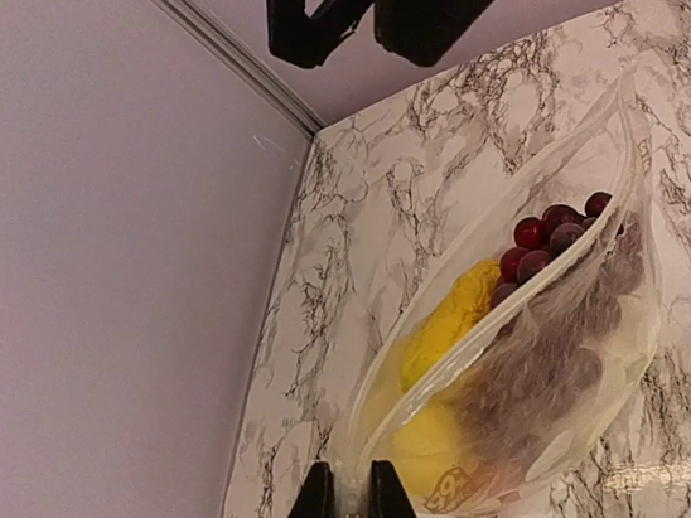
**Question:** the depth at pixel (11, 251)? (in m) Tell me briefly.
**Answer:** 0.350 metres.

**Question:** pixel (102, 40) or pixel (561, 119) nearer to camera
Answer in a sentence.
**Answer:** Pixel (561, 119) is closest.

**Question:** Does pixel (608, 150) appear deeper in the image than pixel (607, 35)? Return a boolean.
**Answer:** false

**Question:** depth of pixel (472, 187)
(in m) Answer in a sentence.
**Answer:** It's about 0.441 metres away.

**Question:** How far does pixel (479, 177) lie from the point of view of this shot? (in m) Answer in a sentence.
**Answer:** Its depth is about 0.441 metres.

